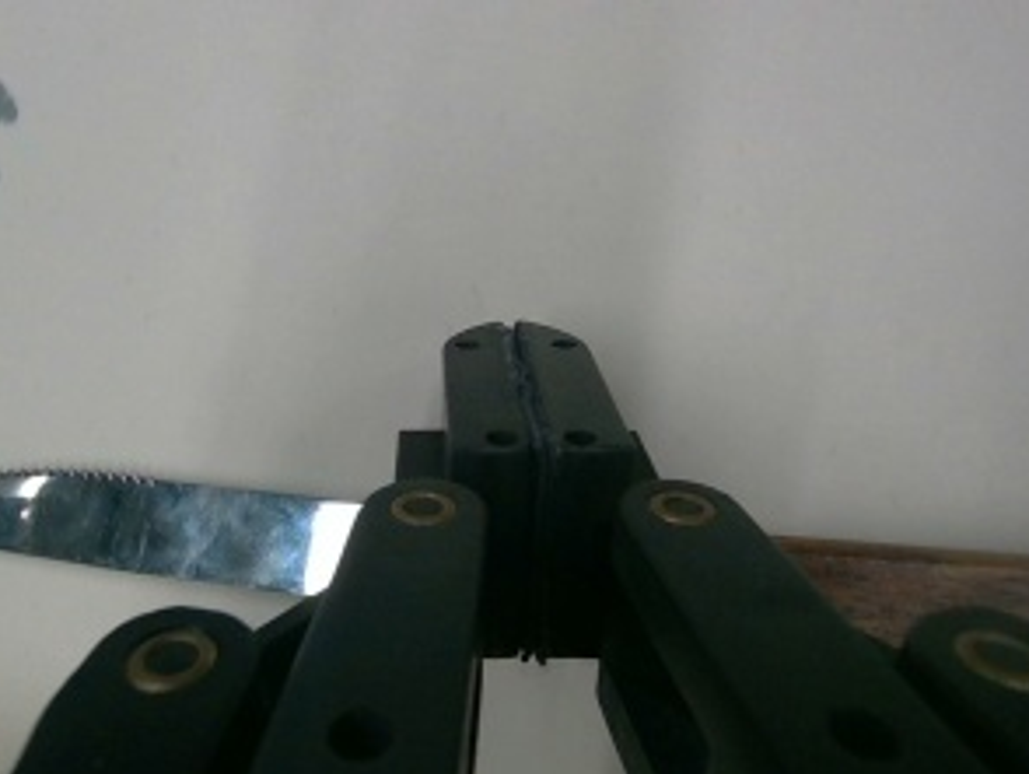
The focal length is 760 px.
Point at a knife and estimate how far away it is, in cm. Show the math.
Location: (138, 527)
Opposite edges: (118, 569), (131, 479)
Apparent size = √((131 − 118)² + (569 − 479)²) = 91 px
Actual size ≈ 1.5 cm
Distance = focal length × actual size ÷ apparent size = 760 × 1.5 ÷ 91 = 12.5 cm
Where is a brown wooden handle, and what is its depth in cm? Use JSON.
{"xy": [1009, 586], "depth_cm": 8.3}
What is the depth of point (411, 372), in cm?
11.6
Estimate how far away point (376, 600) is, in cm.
6.4
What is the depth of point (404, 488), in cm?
8.0
